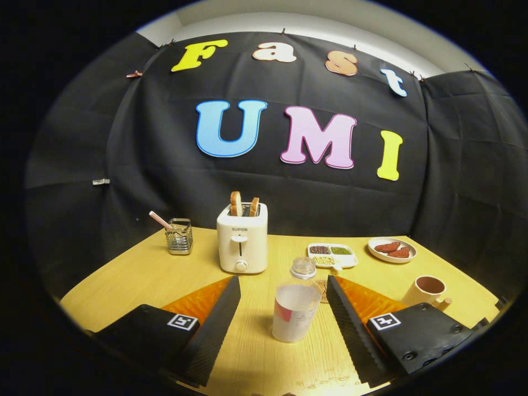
Operator: Which is at less depth: the bottle at pixel (295, 305) or pixel (422, 134)?
Robot: The bottle at pixel (295, 305)
Operator: Work out how far pixel (352, 252) is from the bottle at pixel (295, 305).
Robot: 436 mm
Operator: Does pixel (220, 275) lie farther from the camera than pixel (186, 171)?
Robot: No
Operator: How much further away from here is pixel (175, 161) than the toaster at pixel (242, 238)?
Robot: 327 mm
Operator: Pixel (233, 255) is how far from the camera?
Robot: 398 mm
Operator: Pixel (283, 335) — depth?
Robot: 191 mm
